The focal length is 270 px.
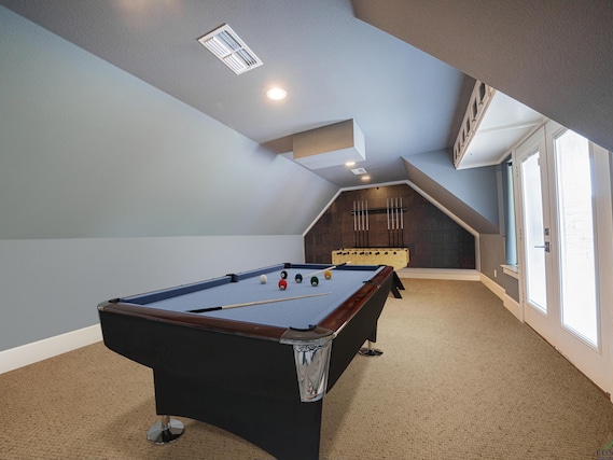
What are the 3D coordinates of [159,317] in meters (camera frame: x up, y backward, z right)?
(-0.35, -1.08, -0.59)

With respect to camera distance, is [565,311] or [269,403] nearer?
[269,403]

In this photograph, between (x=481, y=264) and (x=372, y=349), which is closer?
(x=372, y=349)

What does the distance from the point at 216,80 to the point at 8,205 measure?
192 cm

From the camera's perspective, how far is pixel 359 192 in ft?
21.9

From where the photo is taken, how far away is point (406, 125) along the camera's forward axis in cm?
317

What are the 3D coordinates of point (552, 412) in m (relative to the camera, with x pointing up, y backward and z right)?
(-1.03, -1.56, 1.39)

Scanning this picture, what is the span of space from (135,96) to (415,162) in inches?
149

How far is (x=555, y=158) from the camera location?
7.33 feet

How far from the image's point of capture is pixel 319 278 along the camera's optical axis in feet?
7.80

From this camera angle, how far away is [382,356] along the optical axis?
234cm

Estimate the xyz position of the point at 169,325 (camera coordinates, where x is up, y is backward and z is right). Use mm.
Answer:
(-375, -1048, -538)

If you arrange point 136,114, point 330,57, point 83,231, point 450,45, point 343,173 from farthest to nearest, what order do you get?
point 343,173, point 83,231, point 136,114, point 330,57, point 450,45

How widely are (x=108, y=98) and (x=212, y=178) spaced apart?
1508mm

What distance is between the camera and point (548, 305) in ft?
8.15

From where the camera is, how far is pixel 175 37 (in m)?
1.62

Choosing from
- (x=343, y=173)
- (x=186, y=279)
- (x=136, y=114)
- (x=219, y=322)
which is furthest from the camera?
(x=343, y=173)

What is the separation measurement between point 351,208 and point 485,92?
183 inches

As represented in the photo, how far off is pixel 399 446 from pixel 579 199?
2.07 metres

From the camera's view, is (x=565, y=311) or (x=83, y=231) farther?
(x=83, y=231)

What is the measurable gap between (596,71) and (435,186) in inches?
157

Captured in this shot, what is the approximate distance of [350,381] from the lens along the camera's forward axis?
193 centimetres

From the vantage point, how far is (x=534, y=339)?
2.57 metres
